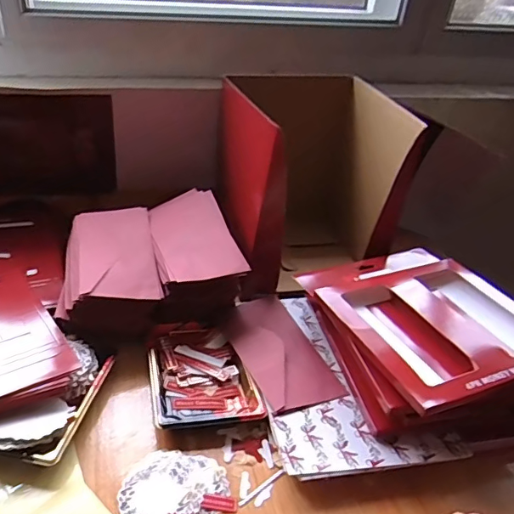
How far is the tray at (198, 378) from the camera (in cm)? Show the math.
Edges: (151, 399), (262, 399)
Actual span ≈ 12.6 cm
Span in the image = 262 − 151 = 111 px
Focal length ≈ 490 px
Distance = focal length × actual span ÷ span in the image = 490 × 12.6 ÷ 111 = 55.6 cm
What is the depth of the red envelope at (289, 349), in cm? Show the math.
Edges: (238, 304), (313, 405)
Actual span ≈ 14.7 cm
Span in the image = √((313 − 238)² + (405 − 304)²) = 126 px
Distance = focal length × actual span ÷ span in the image = 490 × 14.7 ÷ 126 = 57.2 cm
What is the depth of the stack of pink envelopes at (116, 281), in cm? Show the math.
Edges: (109, 210), (109, 338)
Actual span ≈ 16.3 cm
Span in the image = 338 − 210 = 128 px
Distance = focal length × actual span ÷ span in the image = 490 × 16.3 ÷ 128 = 62.4 cm
